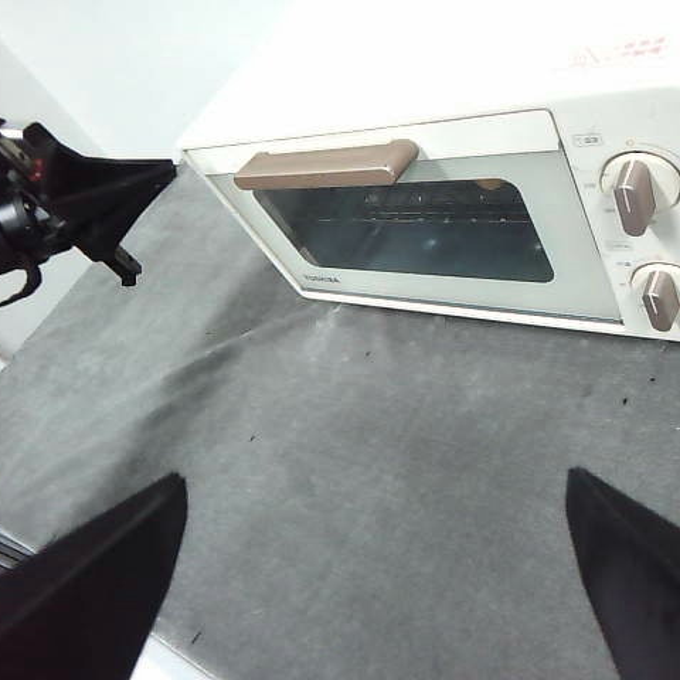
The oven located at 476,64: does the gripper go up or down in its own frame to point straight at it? It's up.
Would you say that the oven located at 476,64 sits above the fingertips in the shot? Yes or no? Yes.
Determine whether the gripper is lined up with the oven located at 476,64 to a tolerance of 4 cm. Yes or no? no
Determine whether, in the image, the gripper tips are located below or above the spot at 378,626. The gripper tips appear above the spot at 378,626 in the image.
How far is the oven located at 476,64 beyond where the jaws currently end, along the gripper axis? 0.259 m or so.
